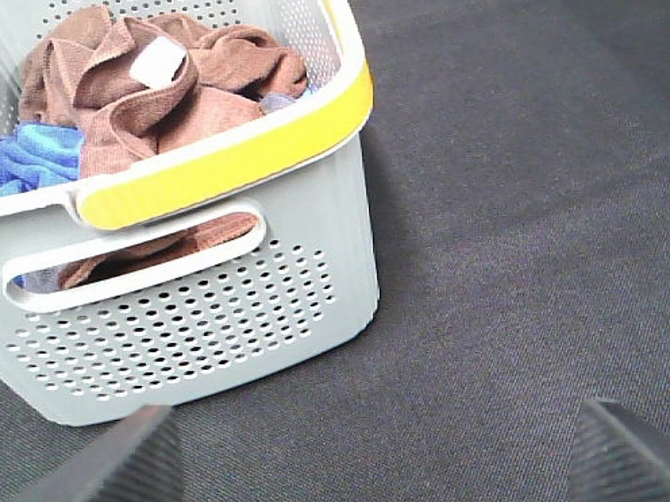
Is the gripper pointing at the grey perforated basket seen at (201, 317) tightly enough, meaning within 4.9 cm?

nope

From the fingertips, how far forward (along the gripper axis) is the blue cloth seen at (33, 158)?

~37.5 cm

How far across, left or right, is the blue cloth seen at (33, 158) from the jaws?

left: 23.6 cm

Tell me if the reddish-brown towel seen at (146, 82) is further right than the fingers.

nope

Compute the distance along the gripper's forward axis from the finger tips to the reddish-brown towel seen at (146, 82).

~36.9 cm

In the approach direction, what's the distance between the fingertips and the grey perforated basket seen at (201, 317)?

~23.4 cm

